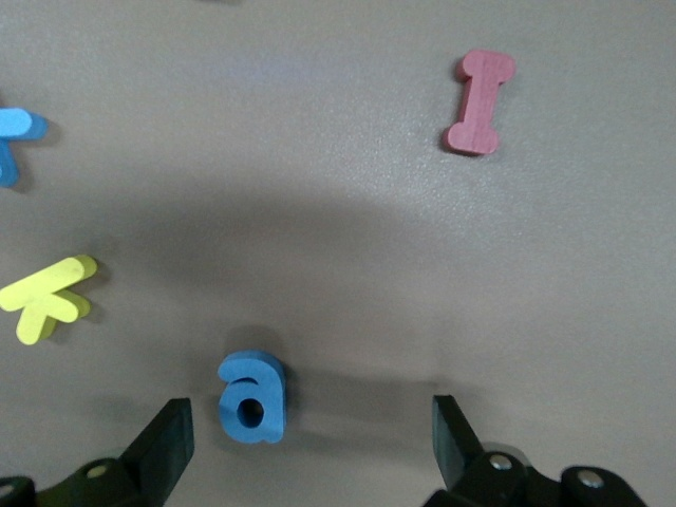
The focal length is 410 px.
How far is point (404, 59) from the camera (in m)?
0.14
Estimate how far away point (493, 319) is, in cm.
15.0
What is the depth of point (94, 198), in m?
0.14
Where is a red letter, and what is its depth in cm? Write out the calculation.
Pixel: (481, 101)
Opposite edges: (468, 154), (489, 51)
Span in pixels = sqrt((489 - 468)**2 + (154 - 51)**2) = 105 px
Actual span ~ 3.3 cm
Distance = focal length * actual span / span in pixels = 410 * 3.3 / 105 = 12.9 cm
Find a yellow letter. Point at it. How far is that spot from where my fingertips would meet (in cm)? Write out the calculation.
Where the fingertips would meet: pixel (313, 403), depth ~ 16.4 cm
Yellow letter: pixel (47, 300), depth ~ 14.1 cm
Ahead = object depth - fingertip depth = 14.1 - 16.4 = -2.3 cm
Right of the fingertips ~ -9.2 cm
Down from the fingertips ~ -4.4 cm
Straight-line distance = sqrt(ahead**2 + right**2 + down**2) = sqrt((-2.3)**2 + (-9.2)**2 + (-4.4)**2) = 10.5 cm
